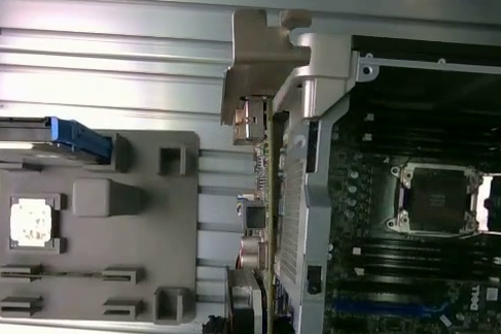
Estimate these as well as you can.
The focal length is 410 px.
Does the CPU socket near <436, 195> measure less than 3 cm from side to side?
no
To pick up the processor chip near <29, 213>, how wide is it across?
4.4 cm
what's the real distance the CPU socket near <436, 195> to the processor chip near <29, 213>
42.9 cm
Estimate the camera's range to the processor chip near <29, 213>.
42.7 cm
